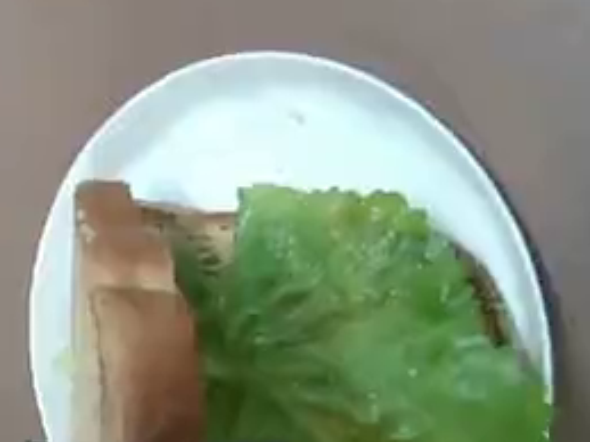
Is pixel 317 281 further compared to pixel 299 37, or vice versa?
pixel 299 37

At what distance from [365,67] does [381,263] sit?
0.07m

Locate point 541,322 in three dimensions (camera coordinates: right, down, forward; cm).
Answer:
(6.4, 2.7, 24.0)

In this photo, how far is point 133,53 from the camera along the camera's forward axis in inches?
12.68

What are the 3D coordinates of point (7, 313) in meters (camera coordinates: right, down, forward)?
(-0.119, 0.038, 0.356)

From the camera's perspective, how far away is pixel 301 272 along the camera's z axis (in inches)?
9.16

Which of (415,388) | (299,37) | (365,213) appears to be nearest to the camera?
(415,388)

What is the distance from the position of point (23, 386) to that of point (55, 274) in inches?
2.45

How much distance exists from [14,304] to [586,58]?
0.23 meters

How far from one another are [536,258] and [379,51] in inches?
3.08

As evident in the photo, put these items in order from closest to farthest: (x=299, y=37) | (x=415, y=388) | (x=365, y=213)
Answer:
(x=415, y=388) < (x=365, y=213) < (x=299, y=37)

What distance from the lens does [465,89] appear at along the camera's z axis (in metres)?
0.26

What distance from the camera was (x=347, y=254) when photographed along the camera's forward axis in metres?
0.24

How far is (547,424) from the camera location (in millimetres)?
237

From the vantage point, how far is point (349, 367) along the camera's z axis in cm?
22.0

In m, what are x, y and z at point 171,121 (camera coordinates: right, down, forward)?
(-0.042, -0.034, 0.295)

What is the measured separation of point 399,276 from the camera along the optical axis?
0.23 metres

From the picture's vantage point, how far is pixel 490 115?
0.26 meters

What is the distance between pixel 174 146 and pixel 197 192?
0.058 ft

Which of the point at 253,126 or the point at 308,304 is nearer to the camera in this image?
the point at 308,304

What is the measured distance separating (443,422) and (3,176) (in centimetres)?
21.9

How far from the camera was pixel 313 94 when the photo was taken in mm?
275
